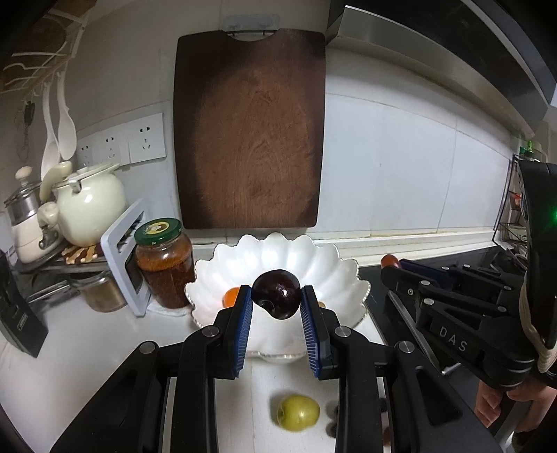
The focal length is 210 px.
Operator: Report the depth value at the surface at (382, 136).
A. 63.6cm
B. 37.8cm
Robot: B
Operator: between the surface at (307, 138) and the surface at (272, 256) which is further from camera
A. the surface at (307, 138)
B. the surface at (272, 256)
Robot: B
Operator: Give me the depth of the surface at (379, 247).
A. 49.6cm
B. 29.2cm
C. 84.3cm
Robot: A
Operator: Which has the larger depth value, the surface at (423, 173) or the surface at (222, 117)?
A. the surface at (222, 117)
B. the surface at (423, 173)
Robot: B
